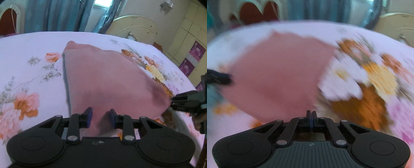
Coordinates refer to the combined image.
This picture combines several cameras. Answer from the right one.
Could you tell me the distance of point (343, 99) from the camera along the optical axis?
0.613 feet

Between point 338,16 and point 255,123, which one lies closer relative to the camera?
point 255,123

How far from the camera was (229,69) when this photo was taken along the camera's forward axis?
0.251 m

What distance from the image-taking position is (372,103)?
174 mm

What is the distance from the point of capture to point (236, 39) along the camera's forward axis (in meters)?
0.450

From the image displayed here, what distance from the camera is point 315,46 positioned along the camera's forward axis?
304 mm

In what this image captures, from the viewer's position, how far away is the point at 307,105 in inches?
6.91

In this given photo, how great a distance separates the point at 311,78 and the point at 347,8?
1.195 metres

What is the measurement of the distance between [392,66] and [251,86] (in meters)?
0.422

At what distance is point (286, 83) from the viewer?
0.676 ft

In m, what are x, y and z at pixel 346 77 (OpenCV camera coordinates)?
(0.086, -0.017, 0.227)

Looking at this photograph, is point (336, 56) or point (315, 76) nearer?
point (315, 76)

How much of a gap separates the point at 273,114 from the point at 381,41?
0.534m

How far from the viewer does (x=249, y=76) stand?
22.3cm

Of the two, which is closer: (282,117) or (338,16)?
(282,117)

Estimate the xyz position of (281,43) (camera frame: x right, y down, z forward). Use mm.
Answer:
(-102, -142, 323)

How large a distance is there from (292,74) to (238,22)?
200.8 centimetres
